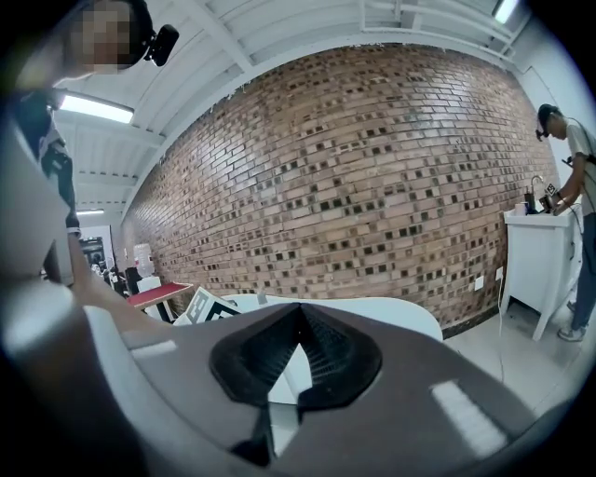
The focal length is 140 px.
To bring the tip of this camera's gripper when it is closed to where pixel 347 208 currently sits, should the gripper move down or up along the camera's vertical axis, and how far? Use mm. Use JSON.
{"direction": "up", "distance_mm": 204}

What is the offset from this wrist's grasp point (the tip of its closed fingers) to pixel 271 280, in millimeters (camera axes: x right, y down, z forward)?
(-200, 261, 831)

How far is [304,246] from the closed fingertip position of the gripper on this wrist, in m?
0.74

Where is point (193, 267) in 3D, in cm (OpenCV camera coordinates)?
(-108.6, 32.6, 119.9)

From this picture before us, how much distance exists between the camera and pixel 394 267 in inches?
27.98

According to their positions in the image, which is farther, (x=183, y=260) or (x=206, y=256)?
(x=183, y=260)

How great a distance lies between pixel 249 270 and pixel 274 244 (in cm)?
30.0

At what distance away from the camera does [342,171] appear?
2.432ft

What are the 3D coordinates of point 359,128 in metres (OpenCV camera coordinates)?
(0.345, -0.633, 0.680)

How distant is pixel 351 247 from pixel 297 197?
1.411 ft

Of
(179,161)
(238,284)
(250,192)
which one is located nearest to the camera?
(250,192)

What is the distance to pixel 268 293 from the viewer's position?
0.96m

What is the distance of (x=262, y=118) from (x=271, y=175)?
0.48 meters

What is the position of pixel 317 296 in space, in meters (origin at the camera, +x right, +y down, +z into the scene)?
(0.100, 0.391, 0.856)

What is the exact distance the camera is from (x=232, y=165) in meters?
0.94

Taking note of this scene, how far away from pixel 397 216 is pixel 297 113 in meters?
0.90

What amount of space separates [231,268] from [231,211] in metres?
0.44

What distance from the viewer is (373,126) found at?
0.66 m

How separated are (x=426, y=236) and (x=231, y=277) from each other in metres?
1.37

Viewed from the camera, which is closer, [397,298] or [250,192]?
[397,298]

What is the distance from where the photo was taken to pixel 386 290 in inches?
28.80

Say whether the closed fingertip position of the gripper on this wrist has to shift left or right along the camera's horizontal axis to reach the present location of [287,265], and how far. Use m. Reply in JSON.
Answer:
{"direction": "left", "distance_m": 0.083}

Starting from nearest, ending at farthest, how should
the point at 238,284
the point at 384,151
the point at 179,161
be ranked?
the point at 384,151 → the point at 238,284 → the point at 179,161

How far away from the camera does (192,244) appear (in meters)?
1.17

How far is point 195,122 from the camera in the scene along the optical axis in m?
1.06

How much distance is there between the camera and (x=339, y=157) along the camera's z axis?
736 mm

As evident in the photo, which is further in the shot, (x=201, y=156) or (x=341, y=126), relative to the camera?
(x=201, y=156)
